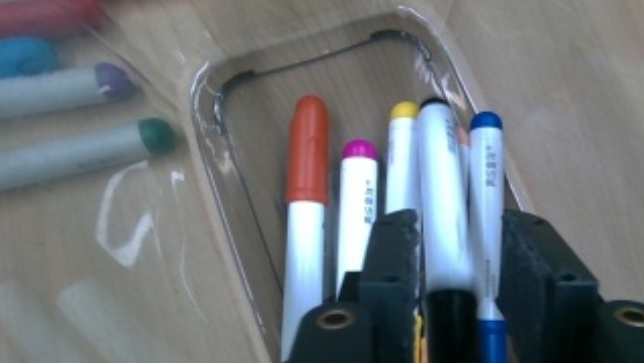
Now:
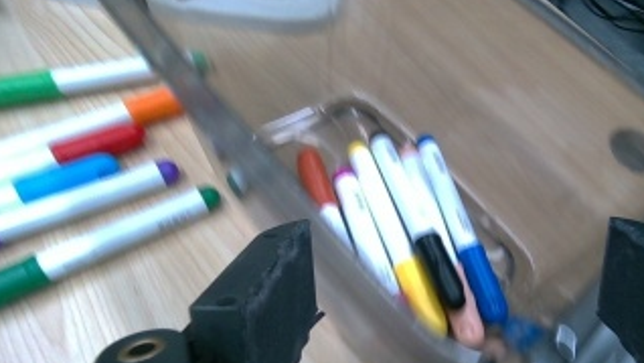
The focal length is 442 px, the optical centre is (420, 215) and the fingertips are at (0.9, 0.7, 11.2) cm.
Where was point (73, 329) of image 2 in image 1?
out of view
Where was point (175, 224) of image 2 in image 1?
[100, 163]
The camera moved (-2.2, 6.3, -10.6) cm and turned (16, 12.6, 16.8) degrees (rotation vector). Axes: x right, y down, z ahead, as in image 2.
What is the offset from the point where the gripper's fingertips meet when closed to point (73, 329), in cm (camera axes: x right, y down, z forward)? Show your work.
Match in image 1: out of view, so can't triangulate
Estimated depth ≈ 21.7 cm
Right of the camera ≈ -17.2 cm
Down from the camera ≈ 5.7 cm
From the fingertips = (right, down, depth) - fingertips = (-17.2, 5.7, 21.7) - (0.9, 0.7, 11.2) = (-18.1, 5.0, 10.5) cm
Is that point where the fingertips would close? no
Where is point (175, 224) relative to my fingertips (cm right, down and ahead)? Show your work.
Match in image 1: (100, 163)
Lens distortion: small
Corrected for the turn = (100, 163) rotated by (-16, -12.6, -16.8) degrees = (-79, 427)
Parallax in x = -79 - 175 = -254 px
Pixels from centre = -79 - 420 = -499 px
Depth = (focal length · move right - pixels from centre · move ahead) / parallax = (442 · (-2.2) - (-499) · (-10.6)) / (-254) = (-972.4 - 5289.4) / (-254) = -6261.8 / (-254) = 24.7 cm
Right of the camera ≈ -13.9 cm
Down from the camera ≈ 0.5 cm
From the fingertips = (right, down, depth) - fingertips = (-13.9, 0.5, 24.7) - (0.9, 0.7, 11.2) = (-14.8, -0.2, 13.5) cm
Is that point where the fingertips would close? no
